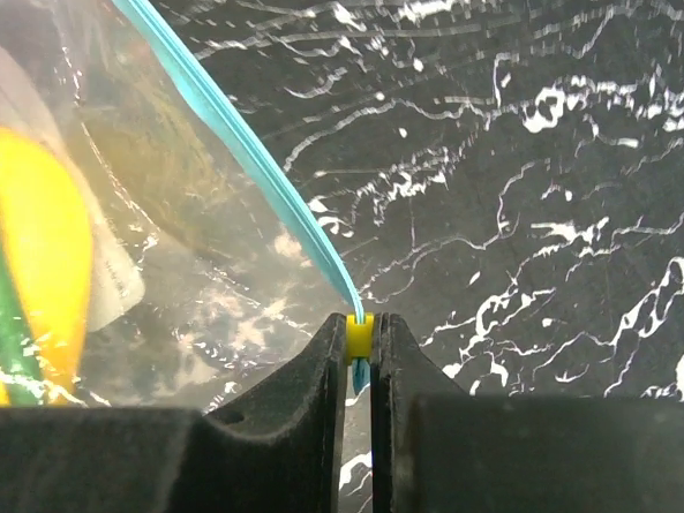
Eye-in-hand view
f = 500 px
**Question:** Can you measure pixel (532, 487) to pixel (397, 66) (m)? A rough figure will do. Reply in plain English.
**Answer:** About 0.32 meters.

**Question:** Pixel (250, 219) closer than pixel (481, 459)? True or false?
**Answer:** False.

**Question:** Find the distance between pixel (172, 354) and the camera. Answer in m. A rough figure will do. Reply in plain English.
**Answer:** Depth: 0.27 meters.

